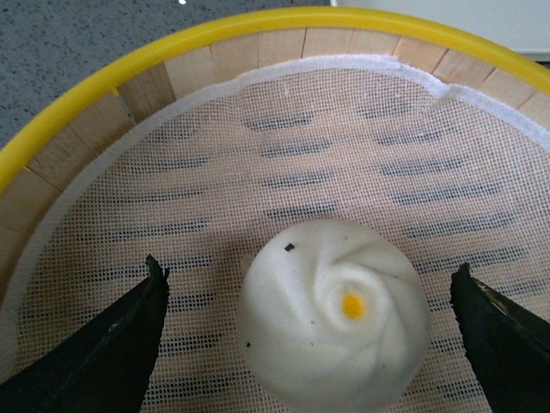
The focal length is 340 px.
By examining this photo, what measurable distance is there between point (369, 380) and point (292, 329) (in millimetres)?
21

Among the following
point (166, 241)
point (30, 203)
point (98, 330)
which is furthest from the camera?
point (166, 241)

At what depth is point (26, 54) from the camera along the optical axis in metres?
0.183

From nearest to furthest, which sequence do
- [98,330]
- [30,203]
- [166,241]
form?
[98,330] → [30,203] → [166,241]

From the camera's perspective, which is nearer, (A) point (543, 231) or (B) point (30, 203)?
(B) point (30, 203)

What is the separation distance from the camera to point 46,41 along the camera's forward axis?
187 mm

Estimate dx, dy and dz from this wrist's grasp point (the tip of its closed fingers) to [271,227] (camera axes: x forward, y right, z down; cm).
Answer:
(2.1, -1.0, -1.6)

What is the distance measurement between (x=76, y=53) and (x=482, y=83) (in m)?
0.196

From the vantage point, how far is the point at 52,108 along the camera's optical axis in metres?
0.096

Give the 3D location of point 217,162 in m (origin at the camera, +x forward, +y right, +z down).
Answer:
(0.128, -0.021, -0.018)

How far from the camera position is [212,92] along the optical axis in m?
0.122

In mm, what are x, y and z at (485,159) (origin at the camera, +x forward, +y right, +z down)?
(129, 80, -20)

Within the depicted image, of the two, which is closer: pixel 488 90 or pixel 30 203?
pixel 30 203

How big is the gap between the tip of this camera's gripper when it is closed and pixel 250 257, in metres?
0.025

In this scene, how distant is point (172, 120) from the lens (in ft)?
0.395

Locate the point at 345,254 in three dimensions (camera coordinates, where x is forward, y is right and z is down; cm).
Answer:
(9.1, 1.9, 1.1)

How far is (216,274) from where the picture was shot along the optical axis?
115 mm

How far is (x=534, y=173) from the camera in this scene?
123 millimetres

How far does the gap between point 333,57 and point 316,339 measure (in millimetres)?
99

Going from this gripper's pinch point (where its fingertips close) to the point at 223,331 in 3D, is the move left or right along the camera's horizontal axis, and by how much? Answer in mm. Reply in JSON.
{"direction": "left", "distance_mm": 25}

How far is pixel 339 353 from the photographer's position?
0.259 ft

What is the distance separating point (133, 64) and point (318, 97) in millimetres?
66

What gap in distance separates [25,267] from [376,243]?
100 millimetres

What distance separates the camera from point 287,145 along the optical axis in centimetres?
13.3

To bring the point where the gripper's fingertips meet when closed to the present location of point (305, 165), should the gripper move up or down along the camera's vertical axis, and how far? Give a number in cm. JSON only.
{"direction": "up", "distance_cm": 3.9}

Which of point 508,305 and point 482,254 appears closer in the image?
point 508,305

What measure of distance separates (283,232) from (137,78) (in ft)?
0.215
